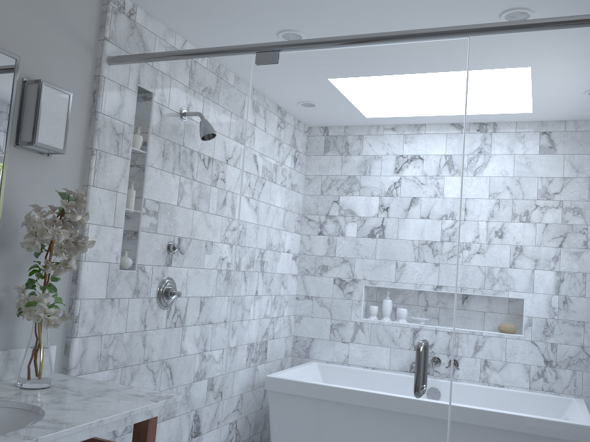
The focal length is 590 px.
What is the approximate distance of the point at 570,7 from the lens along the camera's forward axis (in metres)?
2.45

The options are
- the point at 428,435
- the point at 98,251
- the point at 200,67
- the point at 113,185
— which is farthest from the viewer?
the point at 200,67

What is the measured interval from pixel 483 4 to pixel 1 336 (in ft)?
7.68

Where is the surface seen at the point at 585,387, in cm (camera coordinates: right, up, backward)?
(269, -154, -541)

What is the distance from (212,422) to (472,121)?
4442mm

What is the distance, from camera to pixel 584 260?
5.96 meters

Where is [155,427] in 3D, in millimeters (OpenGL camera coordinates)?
(-492, -726, -2067)

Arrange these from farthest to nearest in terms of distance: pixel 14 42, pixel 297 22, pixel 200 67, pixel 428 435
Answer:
pixel 200 67, pixel 428 435, pixel 297 22, pixel 14 42

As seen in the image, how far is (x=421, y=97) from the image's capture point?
7.04 metres

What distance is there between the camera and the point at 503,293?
589 centimetres

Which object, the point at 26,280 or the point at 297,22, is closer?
the point at 26,280

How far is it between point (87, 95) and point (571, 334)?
4.98 metres

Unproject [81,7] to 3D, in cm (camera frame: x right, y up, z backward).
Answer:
(-90, 91, -249)

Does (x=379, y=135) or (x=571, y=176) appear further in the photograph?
(x=379, y=135)

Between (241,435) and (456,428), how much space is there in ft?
6.17

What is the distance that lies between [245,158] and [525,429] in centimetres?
384

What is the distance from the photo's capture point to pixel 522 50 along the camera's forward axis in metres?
6.07

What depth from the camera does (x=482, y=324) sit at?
230 inches

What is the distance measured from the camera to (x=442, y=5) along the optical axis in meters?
2.52

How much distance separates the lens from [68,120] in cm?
232

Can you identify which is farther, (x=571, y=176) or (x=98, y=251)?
(x=571, y=176)

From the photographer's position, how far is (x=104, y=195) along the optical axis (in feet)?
18.8

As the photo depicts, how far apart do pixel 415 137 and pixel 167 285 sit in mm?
3468
